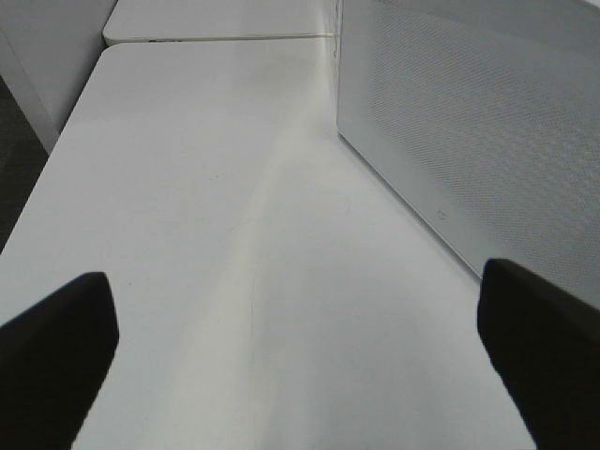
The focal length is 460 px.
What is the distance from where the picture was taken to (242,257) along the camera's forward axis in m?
0.441

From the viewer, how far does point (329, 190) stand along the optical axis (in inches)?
19.38

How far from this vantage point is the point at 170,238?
460 mm

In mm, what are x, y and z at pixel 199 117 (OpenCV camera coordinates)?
(-125, -110, 585)

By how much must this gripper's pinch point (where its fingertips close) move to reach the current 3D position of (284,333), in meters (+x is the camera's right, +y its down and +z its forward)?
(-0.011, 0.076, 0.268)

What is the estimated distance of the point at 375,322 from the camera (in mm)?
391

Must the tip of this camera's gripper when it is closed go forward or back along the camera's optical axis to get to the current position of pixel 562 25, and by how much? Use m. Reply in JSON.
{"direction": "forward", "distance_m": 0.124}

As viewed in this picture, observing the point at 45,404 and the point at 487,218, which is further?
the point at 487,218

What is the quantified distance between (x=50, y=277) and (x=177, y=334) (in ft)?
0.467

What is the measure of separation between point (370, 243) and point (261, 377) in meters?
0.161

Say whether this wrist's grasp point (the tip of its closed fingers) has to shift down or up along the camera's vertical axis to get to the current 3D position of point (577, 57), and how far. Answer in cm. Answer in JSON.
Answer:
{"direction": "up", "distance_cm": 10.9}

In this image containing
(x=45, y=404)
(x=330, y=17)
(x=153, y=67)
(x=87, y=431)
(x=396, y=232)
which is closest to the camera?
(x=45, y=404)

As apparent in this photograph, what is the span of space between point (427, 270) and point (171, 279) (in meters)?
0.236

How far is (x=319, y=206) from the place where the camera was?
47.8 cm

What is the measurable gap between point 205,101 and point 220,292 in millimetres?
290

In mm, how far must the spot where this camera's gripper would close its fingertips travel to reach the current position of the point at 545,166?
239

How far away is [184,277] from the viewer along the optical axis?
429mm

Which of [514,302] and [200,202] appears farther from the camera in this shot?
[200,202]

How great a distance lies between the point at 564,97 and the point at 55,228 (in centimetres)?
45.7

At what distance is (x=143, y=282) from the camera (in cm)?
42.7

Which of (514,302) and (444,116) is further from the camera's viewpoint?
(444,116)

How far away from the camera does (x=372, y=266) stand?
1.403 ft

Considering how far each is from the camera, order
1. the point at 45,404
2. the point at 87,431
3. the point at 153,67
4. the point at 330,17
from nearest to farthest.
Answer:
the point at 45,404, the point at 87,431, the point at 153,67, the point at 330,17

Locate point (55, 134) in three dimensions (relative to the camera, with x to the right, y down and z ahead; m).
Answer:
(-0.313, -0.090, 0.603)

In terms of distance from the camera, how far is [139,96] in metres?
0.621

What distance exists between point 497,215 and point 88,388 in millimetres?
318

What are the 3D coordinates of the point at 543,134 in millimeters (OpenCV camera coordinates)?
(150, -43, 285)
